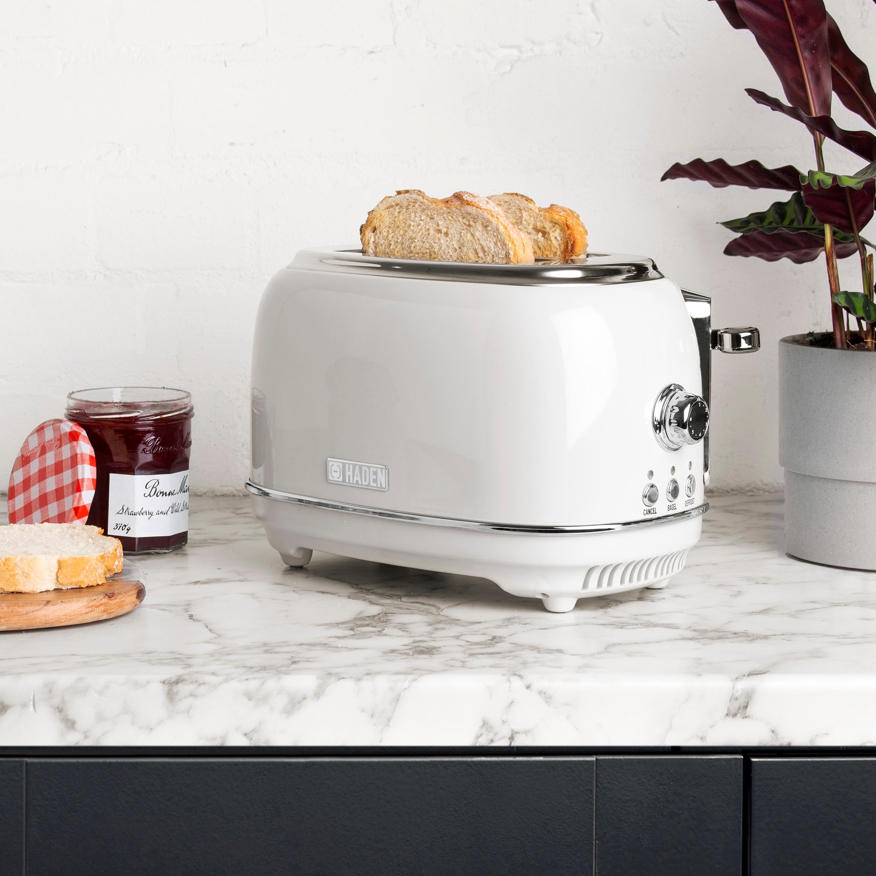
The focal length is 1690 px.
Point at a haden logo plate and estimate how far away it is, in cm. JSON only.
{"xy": [357, 474], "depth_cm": 95.2}
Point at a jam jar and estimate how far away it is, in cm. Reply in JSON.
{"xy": [137, 463], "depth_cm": 103.5}
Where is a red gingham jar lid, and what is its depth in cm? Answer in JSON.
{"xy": [53, 476], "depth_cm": 103.7}
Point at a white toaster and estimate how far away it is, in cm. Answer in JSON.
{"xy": [484, 419], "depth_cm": 91.4}
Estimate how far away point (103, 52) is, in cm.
120.3
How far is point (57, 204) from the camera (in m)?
1.22
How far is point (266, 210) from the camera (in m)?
1.22
